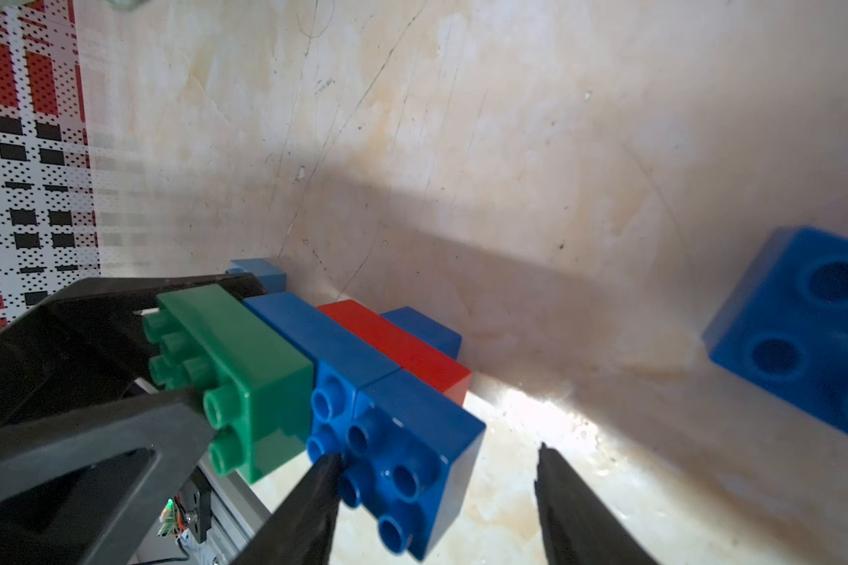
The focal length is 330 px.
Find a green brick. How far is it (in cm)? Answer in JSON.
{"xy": [224, 353], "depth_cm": 9.5}
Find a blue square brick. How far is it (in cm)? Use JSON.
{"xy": [807, 326], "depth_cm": 6.8}
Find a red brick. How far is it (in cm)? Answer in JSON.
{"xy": [408, 351], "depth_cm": 12.0}
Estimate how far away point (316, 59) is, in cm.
17.1
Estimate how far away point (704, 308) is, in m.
0.094
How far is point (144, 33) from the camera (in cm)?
29.7
